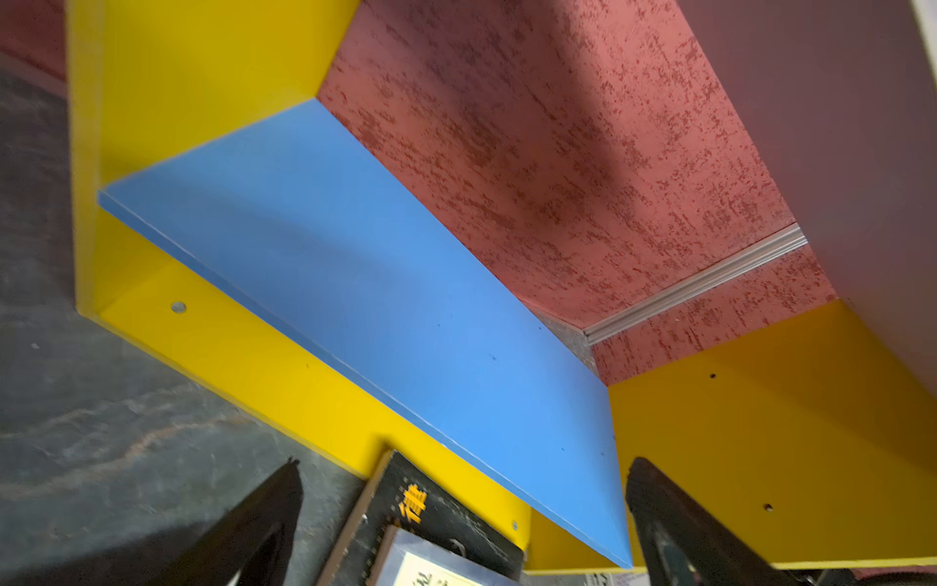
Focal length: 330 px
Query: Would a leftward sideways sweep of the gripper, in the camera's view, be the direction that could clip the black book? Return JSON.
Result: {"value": "yes"}
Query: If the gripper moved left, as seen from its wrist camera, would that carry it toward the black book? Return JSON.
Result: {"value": "yes"}
